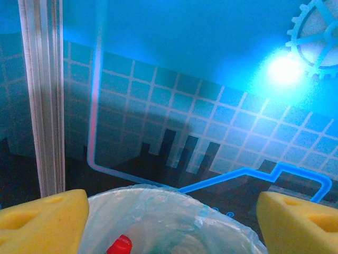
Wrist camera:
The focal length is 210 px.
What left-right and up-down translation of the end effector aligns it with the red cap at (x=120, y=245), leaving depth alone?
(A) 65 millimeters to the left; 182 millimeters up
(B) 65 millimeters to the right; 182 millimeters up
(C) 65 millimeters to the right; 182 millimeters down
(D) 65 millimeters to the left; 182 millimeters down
D
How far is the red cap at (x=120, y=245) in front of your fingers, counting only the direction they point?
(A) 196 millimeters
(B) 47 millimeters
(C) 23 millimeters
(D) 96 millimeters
D
